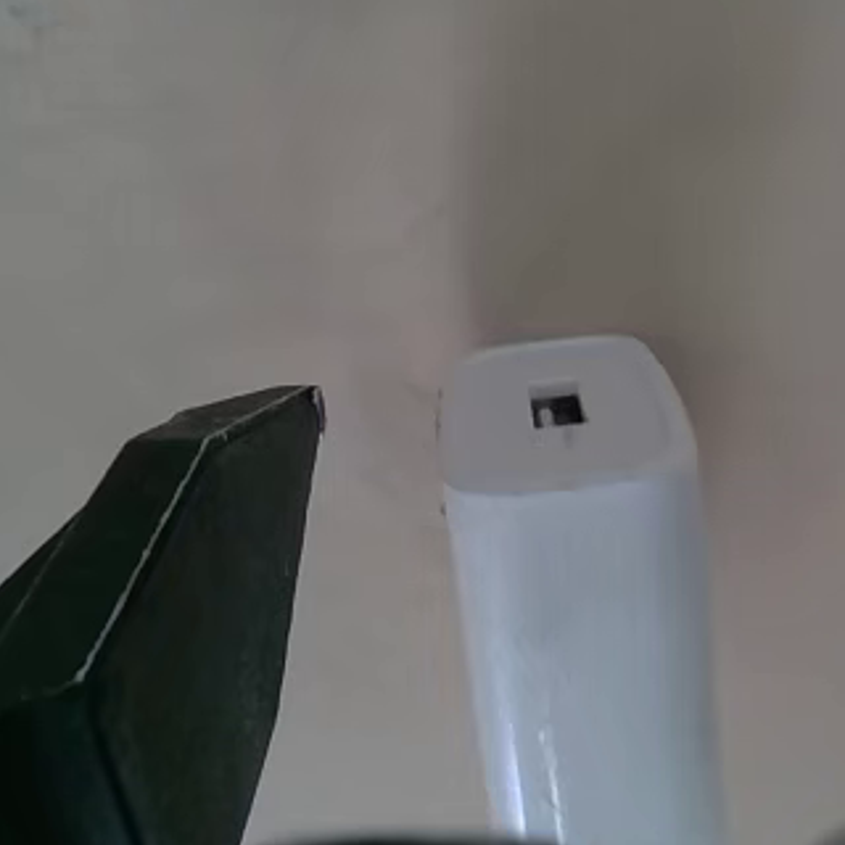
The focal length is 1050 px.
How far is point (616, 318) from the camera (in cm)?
12.4
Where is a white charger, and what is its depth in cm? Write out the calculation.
Location: (566, 439)
Opposite edges: (465, 642), (707, 617)
Apparent size = √((707 − 465)² + (642 − 617)²) = 243 px
Actual size ≈ 2.5 cm
Depth = focal length × actual size / apparent size = 1050 × 2.5 / 243 = 10.8 cm
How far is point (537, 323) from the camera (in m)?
0.124
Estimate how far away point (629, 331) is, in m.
0.125
